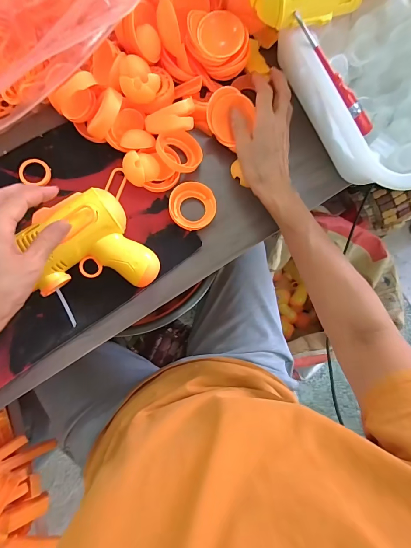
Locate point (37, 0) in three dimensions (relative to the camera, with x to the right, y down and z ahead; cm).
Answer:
(-17.2, -27.9, 30.4)

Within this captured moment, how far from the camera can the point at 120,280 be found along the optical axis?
34.2 cm

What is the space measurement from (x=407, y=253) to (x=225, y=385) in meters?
1.229

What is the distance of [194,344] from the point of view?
0.530 meters

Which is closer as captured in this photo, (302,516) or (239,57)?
(302,516)

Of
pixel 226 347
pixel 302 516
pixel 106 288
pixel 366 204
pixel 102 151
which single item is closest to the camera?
pixel 302 516

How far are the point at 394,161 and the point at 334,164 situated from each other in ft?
0.220

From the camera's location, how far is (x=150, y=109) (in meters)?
0.358

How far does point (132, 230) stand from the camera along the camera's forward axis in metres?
0.358

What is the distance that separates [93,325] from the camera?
0.341 meters

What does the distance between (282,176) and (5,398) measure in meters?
0.399

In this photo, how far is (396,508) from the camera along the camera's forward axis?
0.164 meters

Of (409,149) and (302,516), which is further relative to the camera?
(409,149)

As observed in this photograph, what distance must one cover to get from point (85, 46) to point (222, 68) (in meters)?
0.159

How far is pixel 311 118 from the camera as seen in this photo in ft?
1.311

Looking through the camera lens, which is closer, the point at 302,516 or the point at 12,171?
the point at 302,516

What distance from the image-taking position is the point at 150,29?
1.093 feet

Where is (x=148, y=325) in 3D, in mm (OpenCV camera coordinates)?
(-104, 92, 529)

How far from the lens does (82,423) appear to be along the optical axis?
0.453 m

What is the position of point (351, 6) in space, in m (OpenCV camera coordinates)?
(0.165, -0.301, 0.343)

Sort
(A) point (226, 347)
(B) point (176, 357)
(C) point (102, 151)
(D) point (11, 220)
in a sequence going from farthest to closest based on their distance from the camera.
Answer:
(B) point (176, 357)
(A) point (226, 347)
(C) point (102, 151)
(D) point (11, 220)

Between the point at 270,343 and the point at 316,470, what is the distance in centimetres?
29.4

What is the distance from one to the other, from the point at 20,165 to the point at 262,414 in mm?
380
